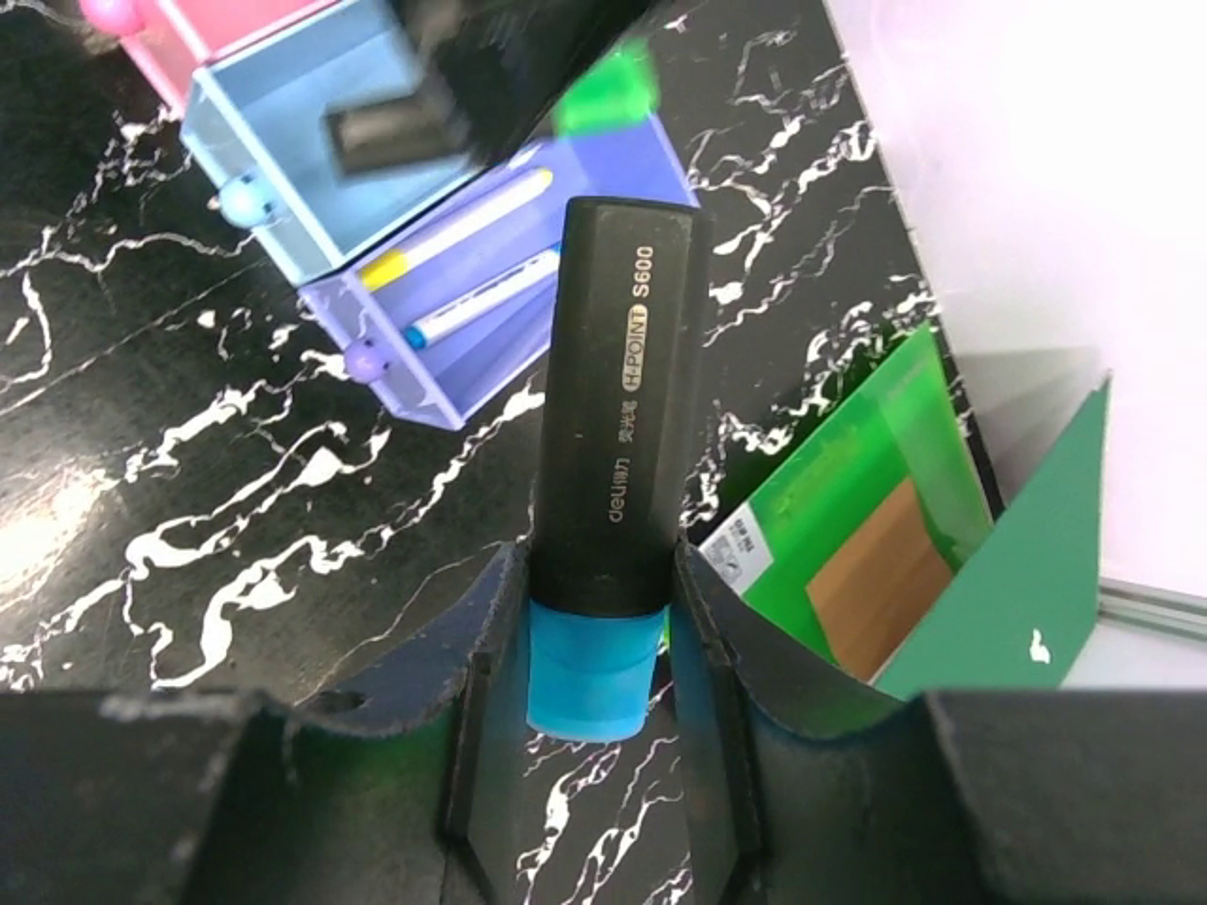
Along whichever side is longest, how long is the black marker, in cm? 9.8 cm
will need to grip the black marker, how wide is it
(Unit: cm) 2.6 cm
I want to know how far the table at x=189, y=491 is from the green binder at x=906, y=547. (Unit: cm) 49.6 cm
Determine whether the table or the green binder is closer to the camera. the table
